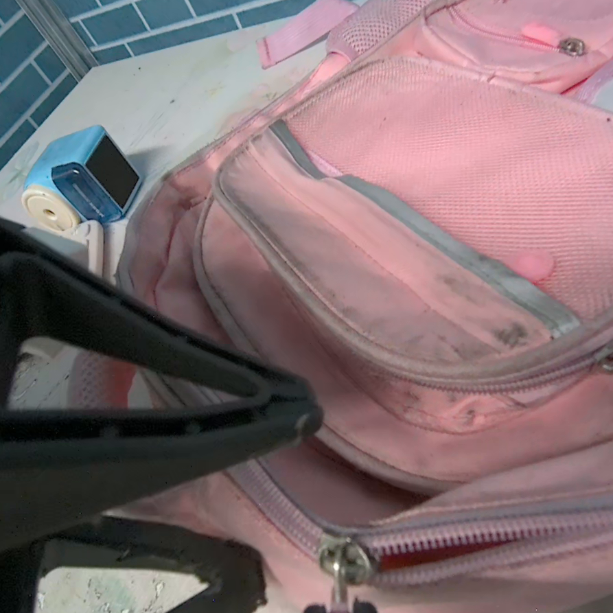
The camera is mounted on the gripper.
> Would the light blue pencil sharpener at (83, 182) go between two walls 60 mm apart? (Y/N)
N
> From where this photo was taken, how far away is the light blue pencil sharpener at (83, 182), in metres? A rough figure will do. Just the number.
0.39
